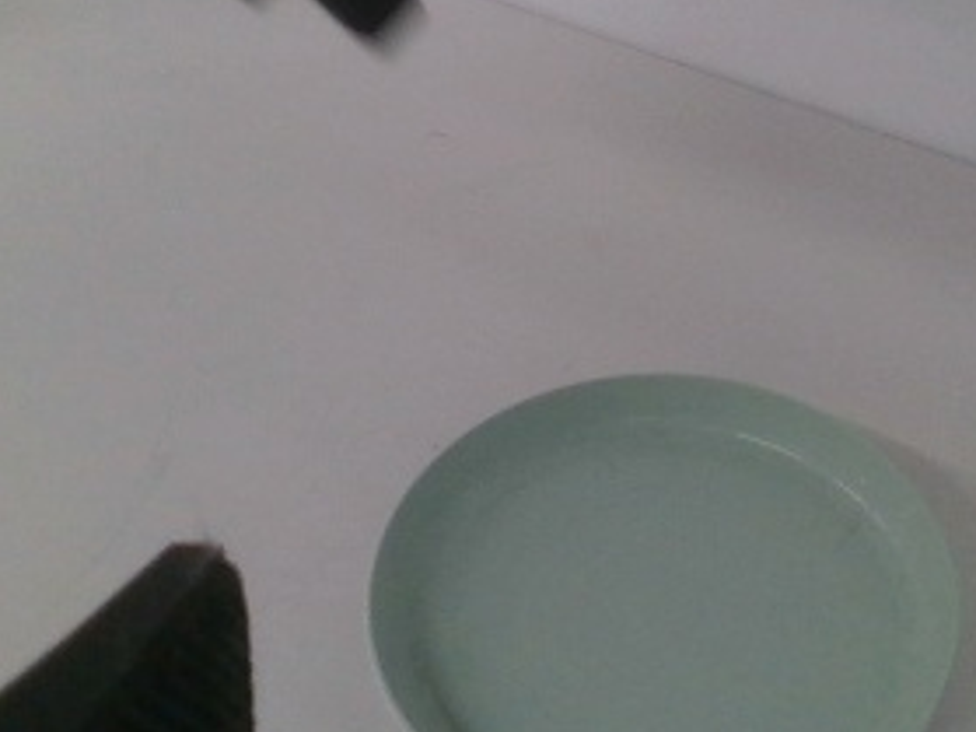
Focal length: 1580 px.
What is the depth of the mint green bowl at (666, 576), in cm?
50.3
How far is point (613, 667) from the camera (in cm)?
50.2
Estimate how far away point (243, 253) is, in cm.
67.9
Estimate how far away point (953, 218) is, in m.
0.668
